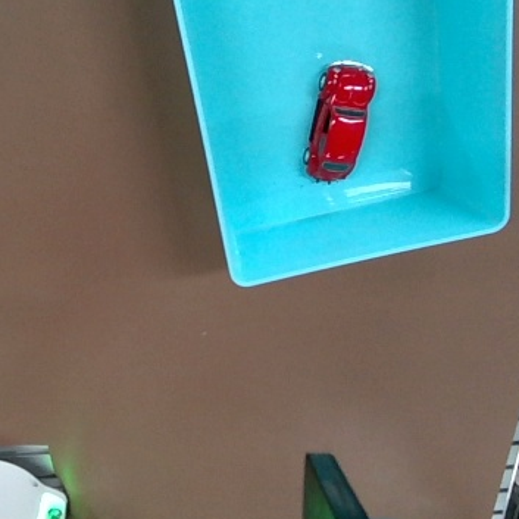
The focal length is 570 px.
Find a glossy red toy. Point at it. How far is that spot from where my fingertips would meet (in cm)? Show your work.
Where the fingertips would meet: at (142, 466), depth ≈ 16.4 cm
Glossy red toy: at (347, 81), depth ≈ 50.4 cm
Forward = object depth − fingertip depth = 50.4 − 16.4 = 34.0 cm
Right of the fingertips ≈ 16.0 cm
Down from the fingertips ≈ -21.8 cm
Straight-line distance = √(forward² + right² + down²) = √(34.0² + 16.0² + (-21.8)²) = 43.4 cm
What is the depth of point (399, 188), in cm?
57.0
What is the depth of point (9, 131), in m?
0.527
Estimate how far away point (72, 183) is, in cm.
55.0
